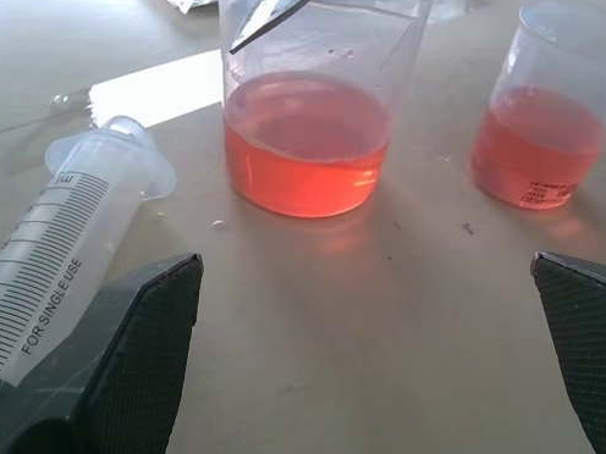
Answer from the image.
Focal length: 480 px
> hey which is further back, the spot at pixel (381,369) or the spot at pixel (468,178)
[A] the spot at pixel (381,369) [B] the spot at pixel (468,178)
B
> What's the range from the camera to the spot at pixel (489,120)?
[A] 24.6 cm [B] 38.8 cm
A
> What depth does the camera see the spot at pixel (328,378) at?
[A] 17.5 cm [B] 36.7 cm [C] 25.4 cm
A
